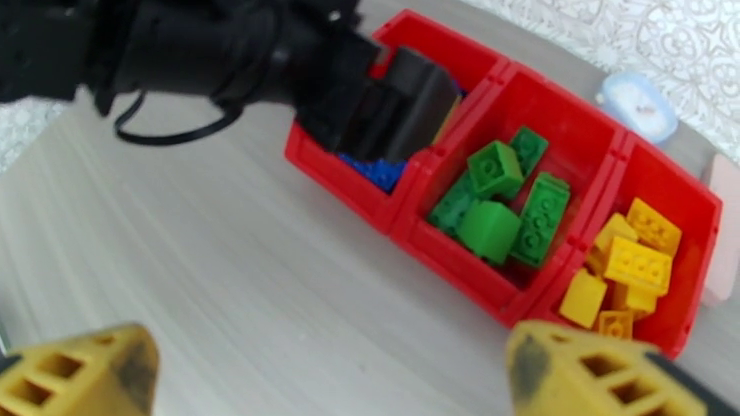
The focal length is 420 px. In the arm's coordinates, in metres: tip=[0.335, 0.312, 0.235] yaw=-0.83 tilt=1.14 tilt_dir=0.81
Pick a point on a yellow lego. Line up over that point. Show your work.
Yellow lego: at (658, 233)
Spot straight below the gripper: (385, 398)
Offset right in the image: about 0.257 m
Offset up in the image: about 0.093 m
Image right, in the arm's axes = (cos(yaw), sin(yaw)) = (cos(-0.83), sin(-0.83)) = (0.675, -0.738)
Image up, in the arm's axes = (-sin(yaw), cos(yaw)) = (0.738, 0.675)
Move = offset right * image right + offset up * image up = 0.257 * (0.675, -0.738) + 0.093 * (0.738, 0.675) = (0.242, -0.127) m
Target = tip + move = (0.335, 0.312) + (0.242, -0.127) = (0.577, 0.185) m
Length of the move = sqrt(0.242^2 + (-0.127)^2) = 0.273 m
Lined up before moving (within 0.02 m)? 0.273 >= 0.02, so no
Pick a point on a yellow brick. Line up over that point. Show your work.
Yellow brick: at (635, 265)
Spot straight below the gripper: (385, 398)
Offset right in the image: about 0.201 m
Offset up in the image: about 0.061 m
Image right, in the arm's axes = (cos(yaw), sin(yaw)) = (cos(-0.83), sin(-0.83)) = (0.675, -0.738)
Image up, in the arm's axes = (-sin(yaw), cos(yaw)) = (0.738, 0.675)
Move = offset right * image right + offset up * image up = 0.201 * (0.675, -0.738) + 0.061 * (0.738, 0.675) = (0.181, -0.107) m
Target = tip + move = (0.335, 0.312) + (0.181, -0.107) = (0.516, 0.205) m
Length of the move = sqrt(0.181^2 + (-0.107)^2) = 0.210 m
Lined up before moving (within 0.02 m)? 0.210 >= 0.02, so no
